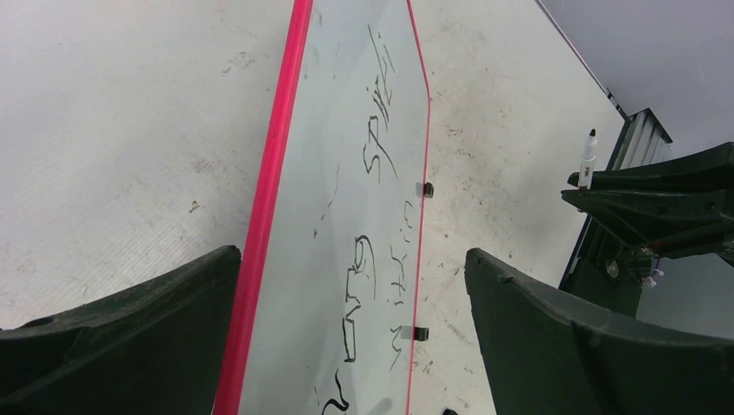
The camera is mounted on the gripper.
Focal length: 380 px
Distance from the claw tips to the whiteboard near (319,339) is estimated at 3.9cm.
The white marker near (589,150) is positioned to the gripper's right.
